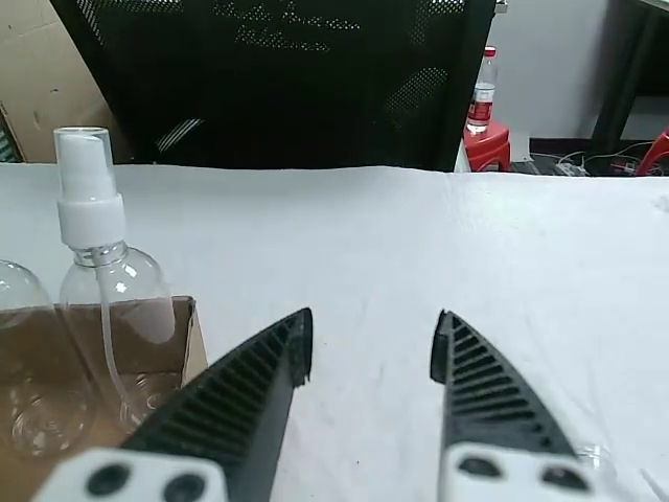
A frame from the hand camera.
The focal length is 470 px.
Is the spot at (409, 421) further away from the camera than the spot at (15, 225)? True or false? False.
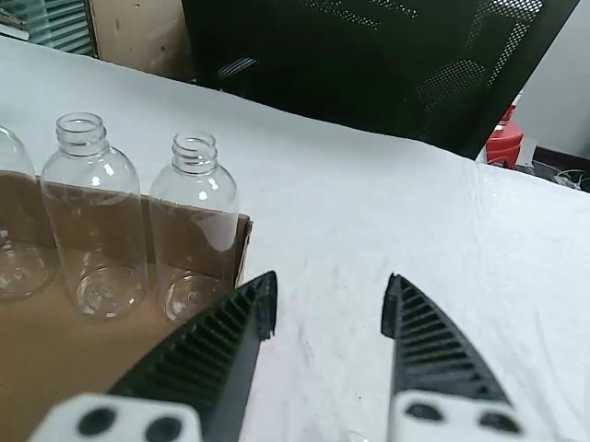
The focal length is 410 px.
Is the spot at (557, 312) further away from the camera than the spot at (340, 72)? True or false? False.
